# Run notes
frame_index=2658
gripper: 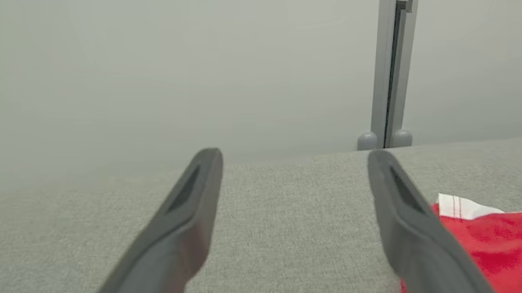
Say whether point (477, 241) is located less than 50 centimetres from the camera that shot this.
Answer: Yes
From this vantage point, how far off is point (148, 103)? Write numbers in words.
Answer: Seventy centimetres
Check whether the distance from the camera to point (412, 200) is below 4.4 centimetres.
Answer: No
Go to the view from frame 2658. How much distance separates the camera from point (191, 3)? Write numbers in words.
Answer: Sixty-two centimetres
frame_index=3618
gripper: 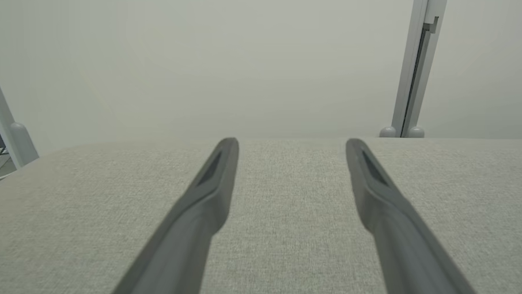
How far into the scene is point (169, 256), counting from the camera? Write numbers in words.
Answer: Seven centimetres
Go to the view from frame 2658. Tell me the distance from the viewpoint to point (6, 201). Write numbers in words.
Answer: Forty-three centimetres
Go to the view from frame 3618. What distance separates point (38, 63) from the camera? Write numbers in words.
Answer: Seventy-two centimetres
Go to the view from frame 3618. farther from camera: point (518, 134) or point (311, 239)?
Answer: Point (518, 134)
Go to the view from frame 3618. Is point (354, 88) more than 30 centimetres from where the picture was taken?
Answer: Yes
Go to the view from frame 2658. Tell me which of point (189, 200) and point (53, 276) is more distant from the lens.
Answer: Point (53, 276)
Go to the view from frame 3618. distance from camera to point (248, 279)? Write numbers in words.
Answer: Twenty-one centimetres
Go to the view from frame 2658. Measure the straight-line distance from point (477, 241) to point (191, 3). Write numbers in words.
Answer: Fifty-four centimetres
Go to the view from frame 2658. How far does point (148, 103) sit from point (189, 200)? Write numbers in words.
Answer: Sixty-five centimetres
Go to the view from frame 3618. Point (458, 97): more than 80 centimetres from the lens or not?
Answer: No
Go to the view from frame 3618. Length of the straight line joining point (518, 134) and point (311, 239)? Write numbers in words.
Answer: Seventy-three centimetres
